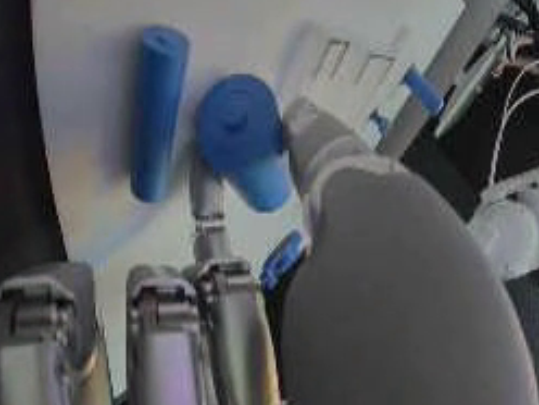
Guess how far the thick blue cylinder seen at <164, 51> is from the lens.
0.07 m

